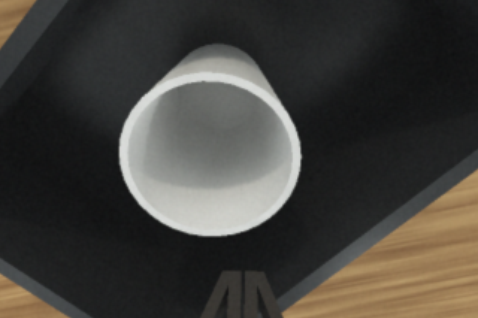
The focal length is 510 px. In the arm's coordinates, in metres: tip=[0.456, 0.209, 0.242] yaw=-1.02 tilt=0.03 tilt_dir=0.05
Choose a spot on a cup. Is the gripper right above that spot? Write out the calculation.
Cup: at (211, 145)
Where the gripper would land: (241, 81)
Error right in the picture ~ -0.016 m
Error up in the picture ~ -0.029 m
Picture right, in the arm's axes = (cos(yaw), sin(yaw)) = (cos(-1.02), sin(-1.02)) = (0.523, -0.852)
Picture up, in the arm's axes = (-sin(yaw), cos(yaw)) = (0.852, 0.523)
Move = error right * picture right + error up * picture up = -0.016 * (0.523, -0.852) + (-0.029) * (0.852, 0.523) = (-0.033, -0.002) m
New position = tip + move = (0.456, 0.209) + (-0.033, -0.002) = (0.423, 0.207) m
Length of the move = sqrt((-0.033)**2 + (-0.002)**2) = 0.033 m
Lined up (within 0.02 m)? 0.033 >= 0.02, so no
